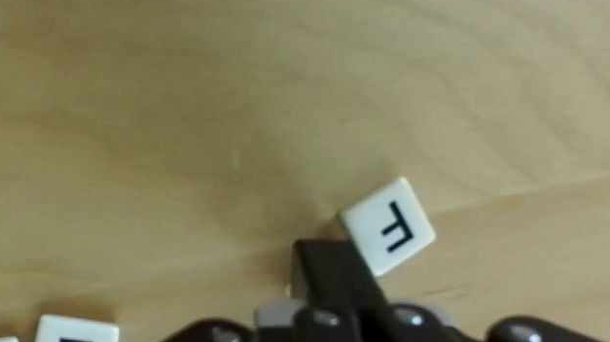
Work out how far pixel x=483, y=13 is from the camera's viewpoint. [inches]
7.3 inches
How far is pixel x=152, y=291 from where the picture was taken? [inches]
6.5 inches
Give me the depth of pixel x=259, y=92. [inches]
6.7 inches
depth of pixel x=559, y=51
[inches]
7.6 inches
